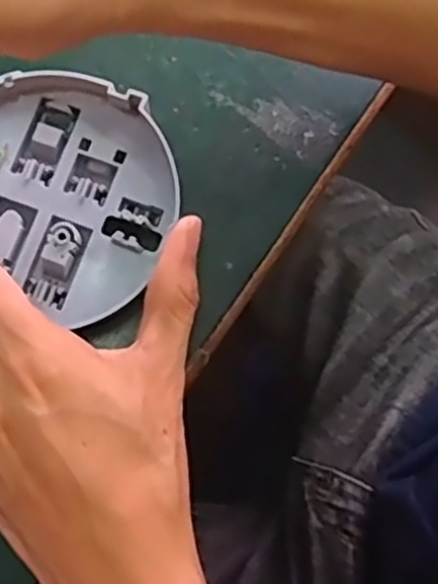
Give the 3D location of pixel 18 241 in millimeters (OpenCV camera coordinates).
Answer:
(-81, -21, 286)

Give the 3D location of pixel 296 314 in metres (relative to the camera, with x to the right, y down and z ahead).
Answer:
(0.060, 0.016, 0.579)

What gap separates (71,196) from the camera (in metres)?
0.288

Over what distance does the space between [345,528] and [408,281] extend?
175 millimetres

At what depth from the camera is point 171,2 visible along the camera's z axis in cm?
19.0

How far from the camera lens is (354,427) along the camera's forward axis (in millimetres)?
499

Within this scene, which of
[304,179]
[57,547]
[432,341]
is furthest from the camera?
[432,341]

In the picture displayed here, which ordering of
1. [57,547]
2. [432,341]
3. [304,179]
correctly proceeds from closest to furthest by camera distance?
[57,547]
[304,179]
[432,341]

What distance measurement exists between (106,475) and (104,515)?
0.013 meters

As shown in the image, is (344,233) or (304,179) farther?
(344,233)

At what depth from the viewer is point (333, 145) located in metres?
0.315

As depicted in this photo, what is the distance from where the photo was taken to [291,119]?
0.316 metres

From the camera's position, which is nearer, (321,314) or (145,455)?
(145,455)

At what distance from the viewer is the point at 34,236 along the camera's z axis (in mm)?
287

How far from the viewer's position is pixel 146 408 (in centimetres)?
25.5

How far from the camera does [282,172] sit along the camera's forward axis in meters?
0.312

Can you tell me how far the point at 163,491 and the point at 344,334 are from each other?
29.9 cm

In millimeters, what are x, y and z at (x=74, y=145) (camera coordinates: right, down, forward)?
(-60, -61, 292)

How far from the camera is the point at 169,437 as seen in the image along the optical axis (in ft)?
0.846

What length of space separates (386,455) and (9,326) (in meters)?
0.324

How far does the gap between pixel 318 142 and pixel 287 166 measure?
1.7 cm

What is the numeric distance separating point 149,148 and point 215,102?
44 millimetres
